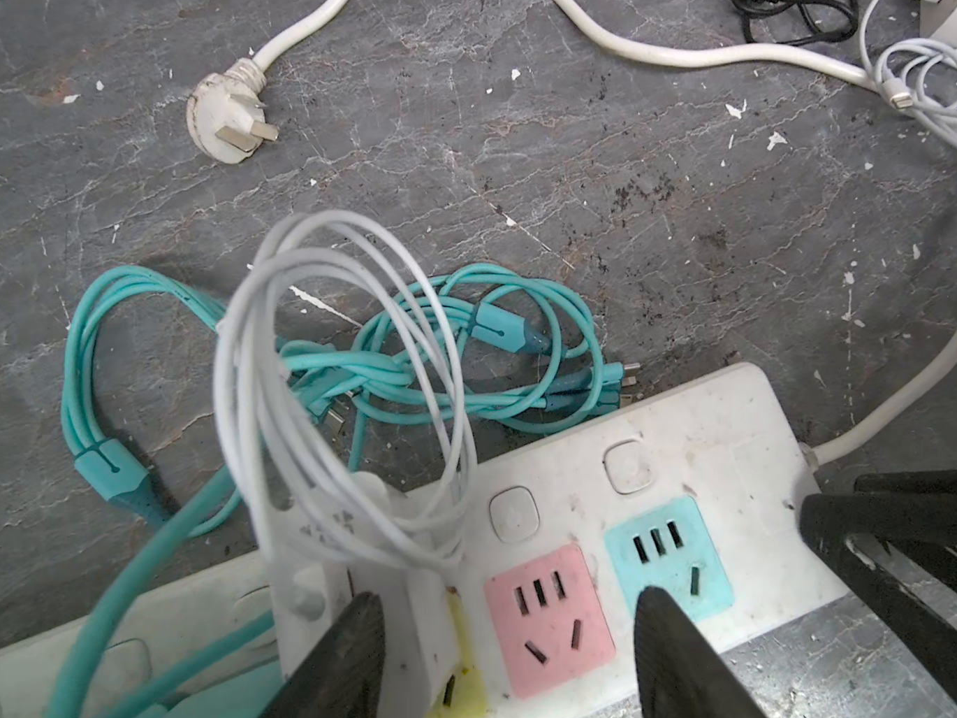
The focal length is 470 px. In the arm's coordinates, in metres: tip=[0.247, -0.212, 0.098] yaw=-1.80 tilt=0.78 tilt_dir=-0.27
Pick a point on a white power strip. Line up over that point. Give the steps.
White power strip: at (711, 432)
Going straight down, the gripper lands at: (501, 588)
Gap right in the image ≈ 0.073 m
Gap up in the image ≈ 0.046 m
Image right, in the arm's axes = (cos(yaw), sin(yaw)) = (cos(-1.80), sin(-1.80)) = (-0.227, -0.974)
Image up, in the arm's axes = (-sin(yaw), cos(yaw)) = (0.974, -0.227)
Move = gap right * image right + gap up * image up = 0.073 * (-0.227, -0.974) + 0.046 * (0.974, -0.227) = (0.028, -0.082) m
Goal = tip + move = (0.247, -0.212) + (0.028, -0.082) = (0.275, -0.294) m
Length of the move = sqrt(0.028^2 + (-0.082)^2) = 0.087 m
Lined up before the move (within 0.02 m)? 0.087 >= 0.02, so no
